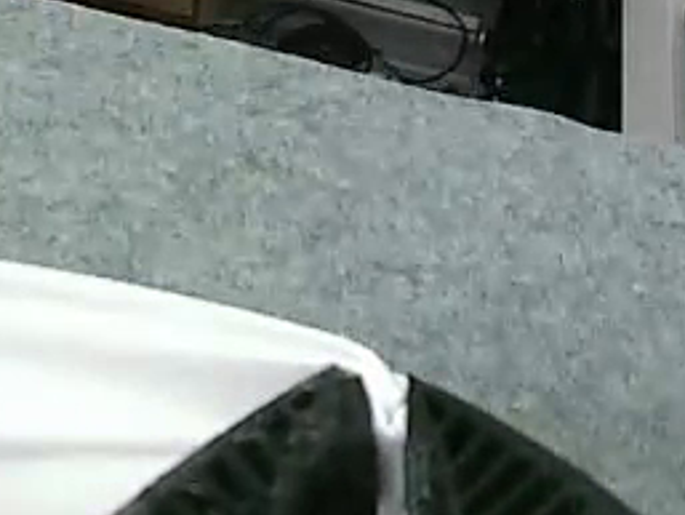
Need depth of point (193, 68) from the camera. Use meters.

Roughly 0.368 m.

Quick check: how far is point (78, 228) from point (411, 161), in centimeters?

Roughly 9.7 cm.

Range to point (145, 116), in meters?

Roughly 0.359 m.

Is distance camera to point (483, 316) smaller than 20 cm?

No.

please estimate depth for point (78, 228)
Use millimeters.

Roughly 340 mm.

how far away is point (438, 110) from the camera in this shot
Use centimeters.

Roughly 37.0 cm.

